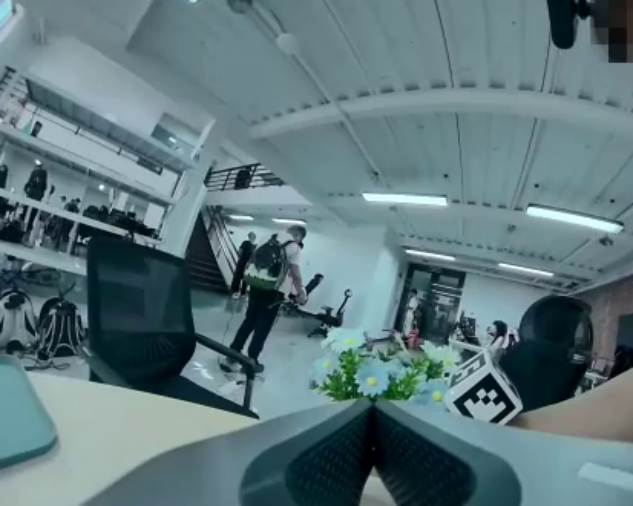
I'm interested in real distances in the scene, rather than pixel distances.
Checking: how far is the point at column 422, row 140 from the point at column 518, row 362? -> approximately 253 centimeters
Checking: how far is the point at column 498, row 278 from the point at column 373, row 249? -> approximately 271 centimeters
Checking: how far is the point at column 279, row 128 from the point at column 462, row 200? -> approximately 272 centimeters
